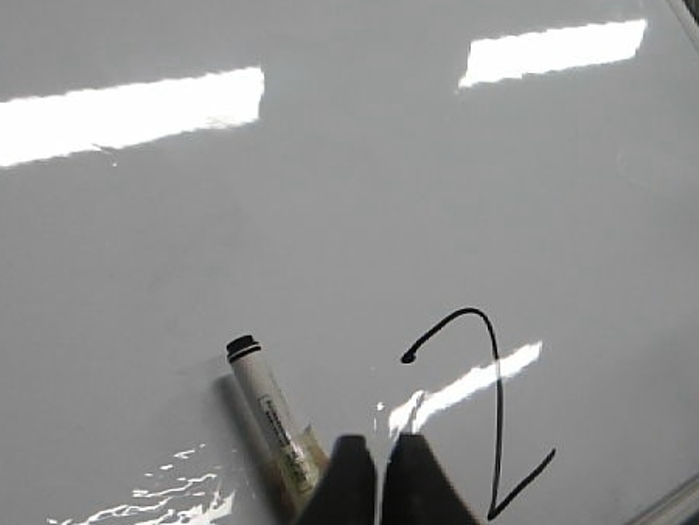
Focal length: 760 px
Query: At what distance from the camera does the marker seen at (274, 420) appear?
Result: 33.1 cm.
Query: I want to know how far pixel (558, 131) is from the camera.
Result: 52.3 cm.
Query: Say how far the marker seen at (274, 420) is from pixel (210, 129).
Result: 15.3 cm.
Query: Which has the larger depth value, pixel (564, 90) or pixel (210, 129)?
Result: Pixel (564, 90).
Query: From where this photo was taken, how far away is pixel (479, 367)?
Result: 40.7 cm.
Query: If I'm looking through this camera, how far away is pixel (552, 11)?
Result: 56.9 cm.
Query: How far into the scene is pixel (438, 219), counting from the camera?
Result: 43.9 cm.
